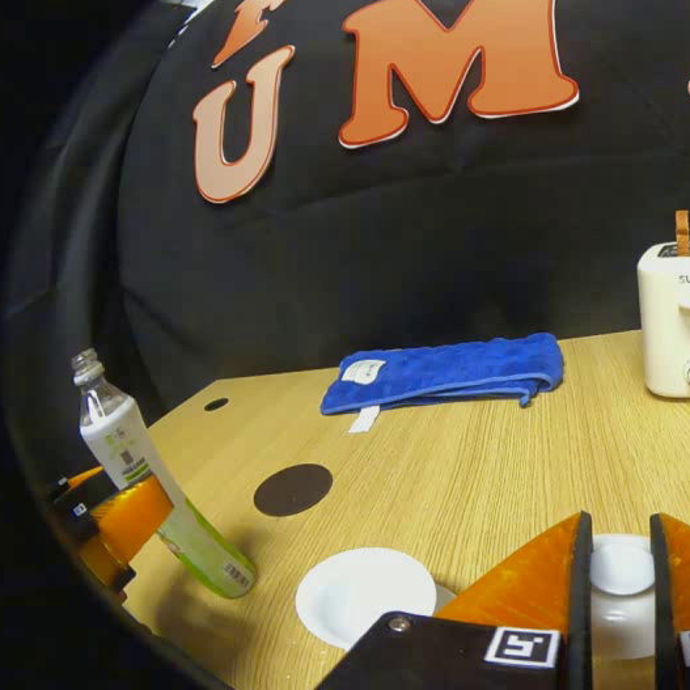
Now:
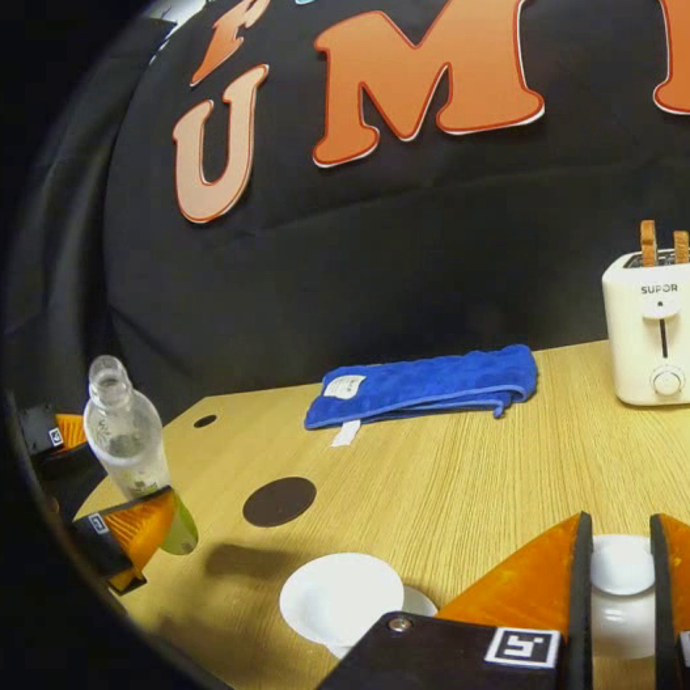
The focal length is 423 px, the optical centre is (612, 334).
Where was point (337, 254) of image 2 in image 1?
[359, 237]
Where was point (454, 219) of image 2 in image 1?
[483, 204]
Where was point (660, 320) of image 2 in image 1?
out of view
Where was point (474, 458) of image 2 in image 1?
[500, 448]
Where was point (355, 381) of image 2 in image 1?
[375, 366]
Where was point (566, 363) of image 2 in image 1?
[592, 353]
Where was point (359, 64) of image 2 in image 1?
[389, 46]
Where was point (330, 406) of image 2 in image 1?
[348, 391]
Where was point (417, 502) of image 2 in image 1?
[440, 491]
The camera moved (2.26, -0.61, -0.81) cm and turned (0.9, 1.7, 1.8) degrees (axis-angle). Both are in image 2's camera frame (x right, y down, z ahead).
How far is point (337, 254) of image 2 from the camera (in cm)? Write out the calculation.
Match in image 1: (359, 237)
Lens distortion: too large to triangulate
Estimated depth ≈ 58.2 cm
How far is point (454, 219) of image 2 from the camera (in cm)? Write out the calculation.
Match in image 1: (483, 204)
Lens distortion: too large to triangulate
Estimated depth ≈ 60.9 cm
